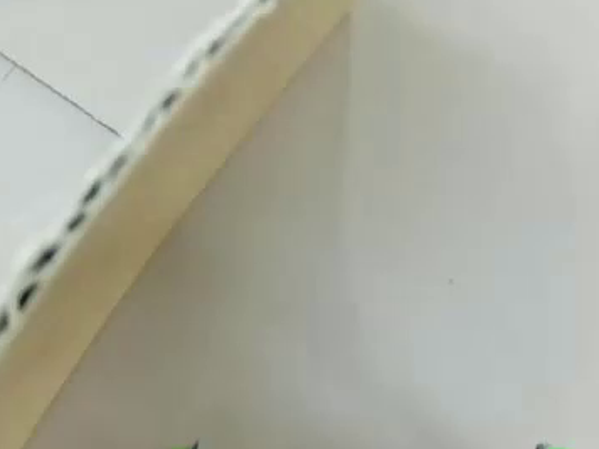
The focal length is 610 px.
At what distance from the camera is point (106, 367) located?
248 mm

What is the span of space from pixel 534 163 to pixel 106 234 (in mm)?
204

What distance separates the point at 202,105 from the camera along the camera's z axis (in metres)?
0.199

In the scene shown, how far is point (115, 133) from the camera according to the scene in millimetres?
274

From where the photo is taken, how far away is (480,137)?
0.285 m

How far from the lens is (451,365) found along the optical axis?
0.836 ft

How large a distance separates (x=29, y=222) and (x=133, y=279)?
0.059 meters

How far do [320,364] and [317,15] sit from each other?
15.1cm

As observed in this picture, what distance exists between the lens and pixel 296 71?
290mm

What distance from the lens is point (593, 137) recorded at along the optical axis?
0.950 feet

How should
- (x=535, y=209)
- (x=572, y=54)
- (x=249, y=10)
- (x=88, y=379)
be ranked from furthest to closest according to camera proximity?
1. (x=572, y=54)
2. (x=535, y=209)
3. (x=88, y=379)
4. (x=249, y=10)

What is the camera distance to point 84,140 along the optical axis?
0.274m

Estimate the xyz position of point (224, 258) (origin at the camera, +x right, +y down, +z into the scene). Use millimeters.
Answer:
(-33, 14, 263)

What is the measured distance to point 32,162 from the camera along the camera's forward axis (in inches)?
10.62

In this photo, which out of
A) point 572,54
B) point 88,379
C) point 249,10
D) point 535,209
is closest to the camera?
point 249,10

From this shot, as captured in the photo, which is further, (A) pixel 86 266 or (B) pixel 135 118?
(B) pixel 135 118

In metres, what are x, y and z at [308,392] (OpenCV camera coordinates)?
(0.004, 0.071, 0.249)

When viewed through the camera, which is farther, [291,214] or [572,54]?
[572,54]

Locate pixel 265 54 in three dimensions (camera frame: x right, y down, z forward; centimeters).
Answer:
(-1.4, -6.5, 22.5)

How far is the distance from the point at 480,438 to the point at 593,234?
4.56 inches

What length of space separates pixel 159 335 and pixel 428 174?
0.143 meters

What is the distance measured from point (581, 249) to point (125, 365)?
0.220 meters

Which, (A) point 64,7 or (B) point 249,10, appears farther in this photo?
(A) point 64,7
